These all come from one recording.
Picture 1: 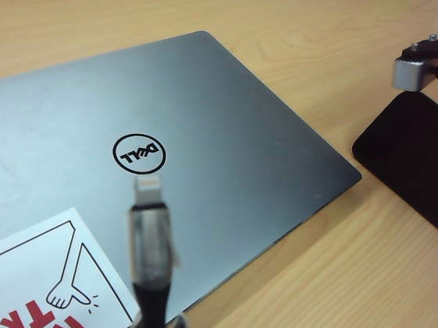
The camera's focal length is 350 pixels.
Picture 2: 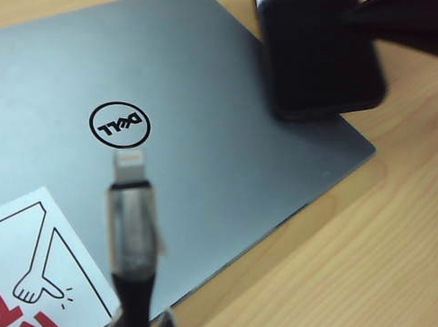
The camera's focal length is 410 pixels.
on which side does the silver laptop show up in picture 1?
Left
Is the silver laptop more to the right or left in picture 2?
Left
